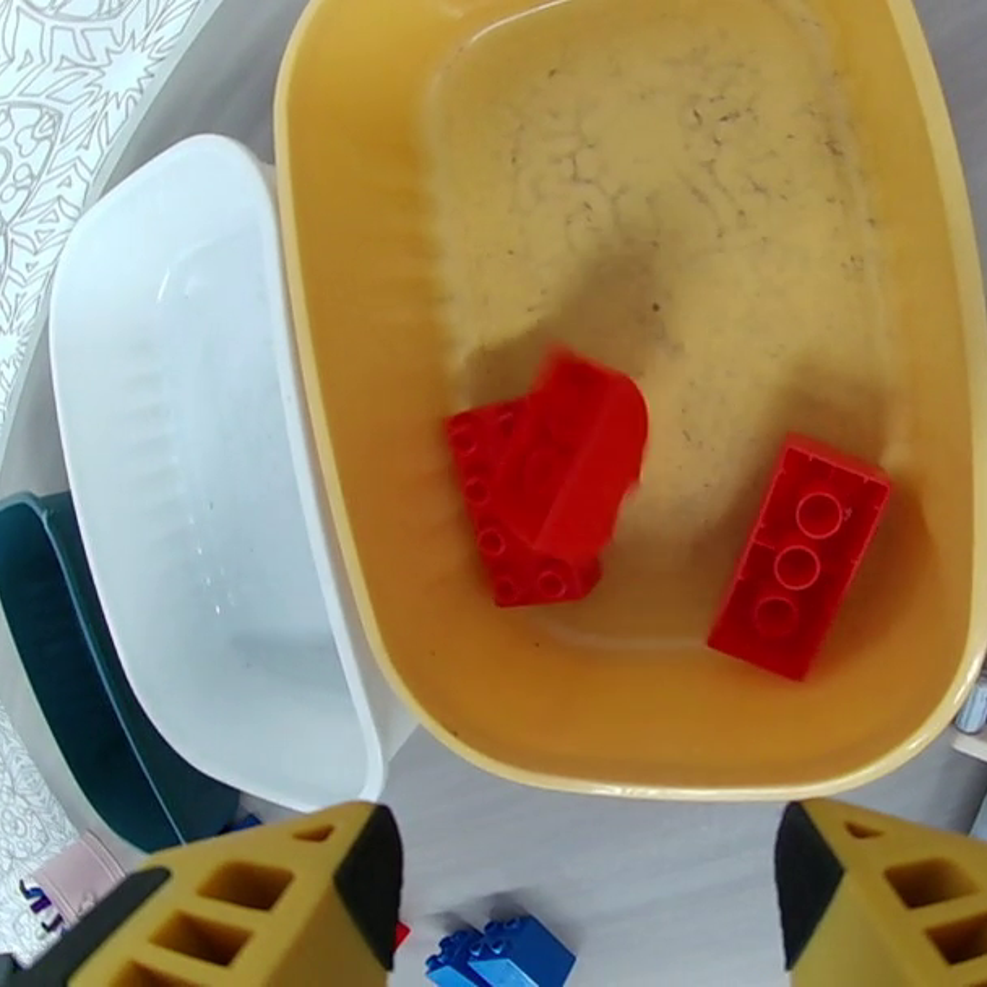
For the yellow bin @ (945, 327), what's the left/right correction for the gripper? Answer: 7.4 cm to the right
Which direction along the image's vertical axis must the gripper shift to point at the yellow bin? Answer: up
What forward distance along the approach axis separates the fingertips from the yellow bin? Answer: about 7.6 cm
